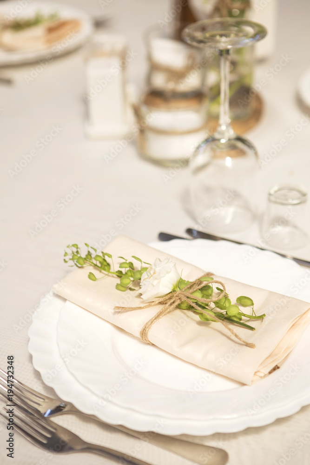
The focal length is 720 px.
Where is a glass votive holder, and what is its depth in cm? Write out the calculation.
Location: (170, 127)
Endpoints: (146, 157), (200, 93)
Span in the image = sqrt((200 - 146)^2 + (157 - 93)^2) = 84 px
True span ≈ 9.1 cm
Depth = focal length * true span / span in the image = 720 * 9.1 / 84 = 78.0 cm
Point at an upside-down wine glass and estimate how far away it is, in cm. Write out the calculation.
Location: (223, 148)
Endpoints: (223, 18), (223, 232)
Span in the image = 232 - 18 = 214 px
True span ≈ 20.4 cm
Depth = focal length * true span / span in the image = 720 * 20.4 / 214 = 68.6 cm
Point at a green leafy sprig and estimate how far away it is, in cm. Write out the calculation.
Location: (136, 275)
Endpoints: (65, 251), (261, 319)
Span in the image = sqrt((261 - 65)^2 + (319 - 251)^2) = 207 px
True span ≈ 16.3 cm
Depth = focal length * true span / span in the image = 720 * 16.3 / 207 = 56.7 cm
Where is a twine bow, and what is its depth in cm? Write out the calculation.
Location: (177, 299)
Endpoints: (114, 309), (224, 294)
Span in the image = sqrt((224 - 114)^2 + (309 - 294)^2) = 111 px
True span ≈ 8.4 cm
Depth = focal length * true span / span in the image = 720 * 8.4 / 111 = 54.5 cm
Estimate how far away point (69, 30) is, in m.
1.047
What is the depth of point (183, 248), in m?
0.620
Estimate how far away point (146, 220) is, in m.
0.709
